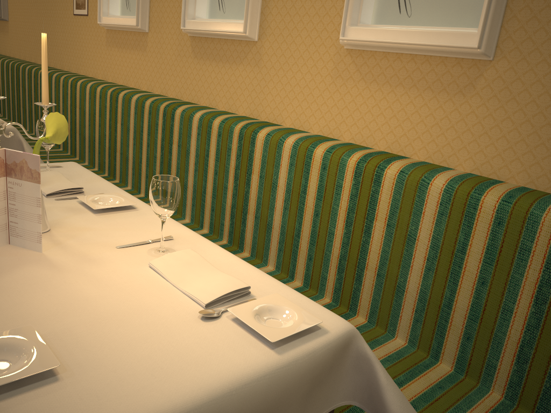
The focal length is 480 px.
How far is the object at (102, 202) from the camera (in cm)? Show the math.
Edge pixels: (77, 197), (134, 203)
Actual size ~ 20.9 cm
Size in pixels = sqrt((134 - 77)**2 + (203 - 197)**2) = 57 px
Depth = focal length * actual size / size in pixels = 480 * 20.9 / 57 = 176.0 cm
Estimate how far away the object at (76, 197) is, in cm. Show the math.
Edge pixels: (55, 200), (103, 192)
Actual size ~ 18.2 cm
Size in pixels = sqrt((103 - 55)**2 + (200 - 192)**2) = 49 px
Depth = focal length * actual size / size in pixels = 480 * 18.2 / 49 = 178.3 cm
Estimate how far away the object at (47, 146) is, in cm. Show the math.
Edge pixels: (36, 123), (49, 170)
Actual size ~ 20.7 cm
Size in pixels = sqrt((49 - 36)**2 + (170 - 123)**2) = 49 px
Depth = focal length * actual size / size in pixels = 480 * 20.7 / 49 = 202.8 cm
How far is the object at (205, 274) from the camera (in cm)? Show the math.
Edge pixels: (149, 262), (250, 288)
Actual size ~ 27.5 cm
Size in pixels = sqrt((250 - 149)**2 + (288 - 262)**2) = 104 px
Depth = focal length * actual size / size in pixels = 480 * 27.5 / 104 = 126.9 cm
